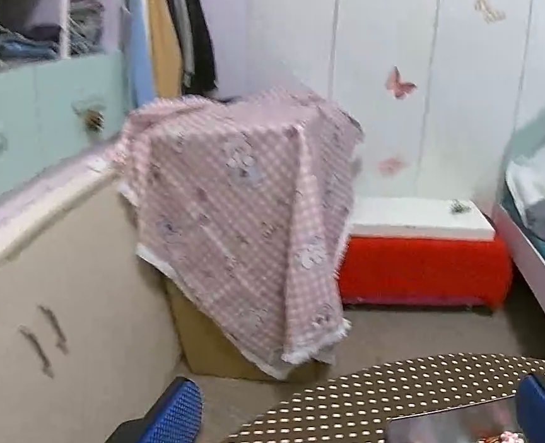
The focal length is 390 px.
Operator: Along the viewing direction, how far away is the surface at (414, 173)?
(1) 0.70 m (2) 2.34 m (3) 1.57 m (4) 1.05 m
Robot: (3)
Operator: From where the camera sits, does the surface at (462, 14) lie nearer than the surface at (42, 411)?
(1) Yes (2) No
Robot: (2)
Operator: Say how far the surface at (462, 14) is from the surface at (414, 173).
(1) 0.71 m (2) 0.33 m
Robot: (1)
